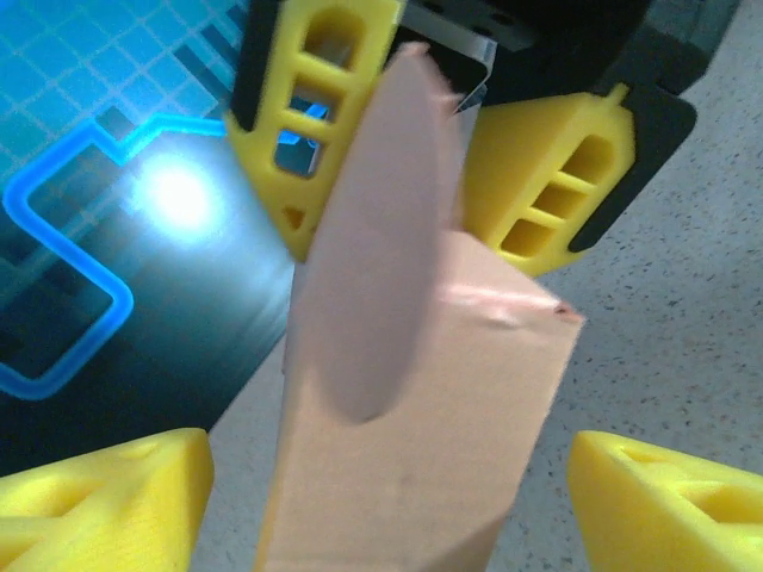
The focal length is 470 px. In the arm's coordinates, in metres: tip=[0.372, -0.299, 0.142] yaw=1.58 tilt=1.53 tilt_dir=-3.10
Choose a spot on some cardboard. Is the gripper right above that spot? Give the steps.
Cardboard: at (430, 350)
Going straight down, the gripper lands: below the image
Offset right in the image: about 0.026 m
Offset up in the image: about -0.010 m, after correcting for the viewing angle (in raw pixels, the point is above the landing spot)
Image right, in the arm's axes = (cos(yaw), sin(yaw)) = (cos(1.58), sin(1.58)) = (-0.009, 1.000)
Image up, in the arm's axes = (-sin(yaw), cos(yaw)) = (-1.000, -0.009)
Move = offset right * image right + offset up * image up = 0.026 * (-0.009, 1.000) + (-0.010) * (-1.000, -0.009) = (0.010, 0.026) m
New position = tip + move = (0.372, -0.299) + (0.010, 0.026) = (0.382, -0.273) m
Distance to move = sqrt(0.010^2 + 0.026^2) = 0.028 m
Lined up (within 0.02 m)? 0.028 >= 0.02, so no
